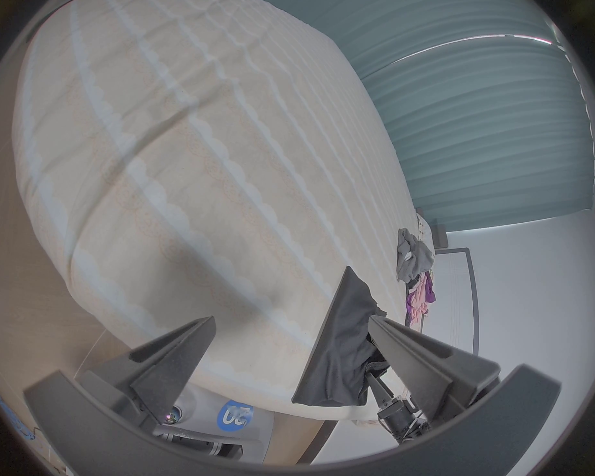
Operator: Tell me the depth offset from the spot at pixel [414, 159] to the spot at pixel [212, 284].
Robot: approximately -1110 millimetres
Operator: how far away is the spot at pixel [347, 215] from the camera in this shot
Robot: approximately 313 millimetres
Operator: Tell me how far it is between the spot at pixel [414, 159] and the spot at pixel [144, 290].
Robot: approximately 1791 millimetres
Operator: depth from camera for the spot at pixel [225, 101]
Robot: approximately 152 millimetres
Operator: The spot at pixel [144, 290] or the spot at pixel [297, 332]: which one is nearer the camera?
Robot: the spot at pixel [144, 290]
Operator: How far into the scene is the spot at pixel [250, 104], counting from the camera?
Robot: approximately 178 millimetres
